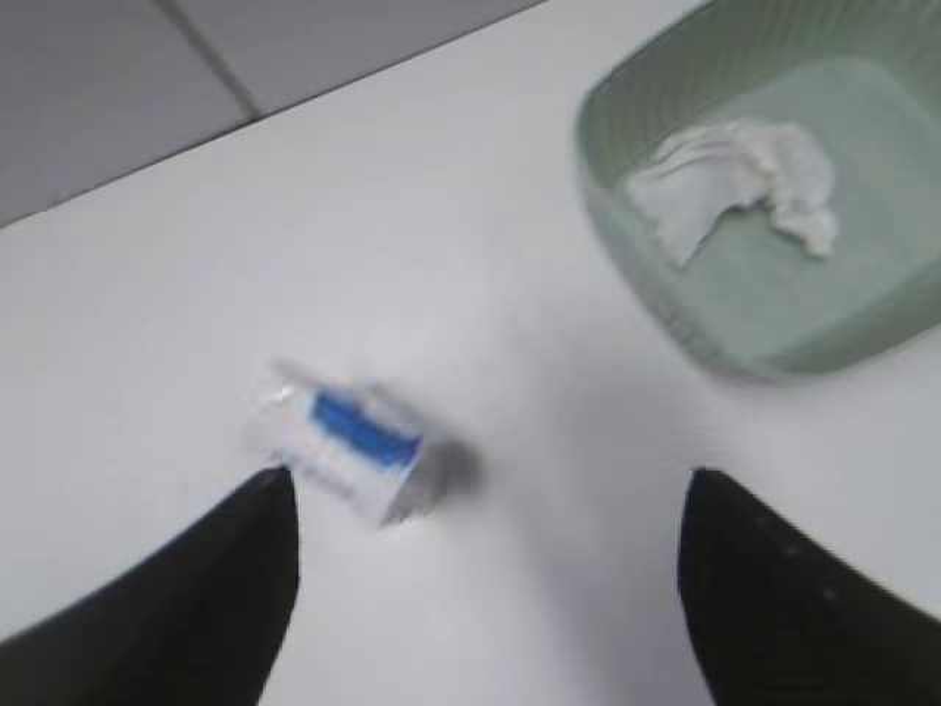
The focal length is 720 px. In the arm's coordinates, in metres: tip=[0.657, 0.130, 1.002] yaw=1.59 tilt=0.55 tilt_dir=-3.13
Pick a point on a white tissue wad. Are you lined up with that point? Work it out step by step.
White tissue wad: at (710, 169)
Going straight down, the gripper lands at: (472, 489)
Gap right in the image ≈ 0.123 m
Gap up in the image ≈ 0.166 m
Image right, in the arm's axes = (cos(yaw), sin(yaw)) = (cos(1.59), sin(1.59)) = (-0.019, 1.000)
Image up, in the arm's axes = (-sin(yaw), cos(yaw)) = (-1.000, -0.019)
Move = gap right × image right + gap up × image up = 0.123 × (-0.019, 1.000) + 0.166 × (-1.000, -0.019) = (-0.168, 0.120) m
Target = tip + move = (0.657, 0.130) + (-0.168, 0.120) = (0.489, 0.250) m
Distance to move = √((-0.168)² + 0.120²) = 0.206 m
Lined up (within 0.02 m)? 0.206 ≥ 0.02, so no
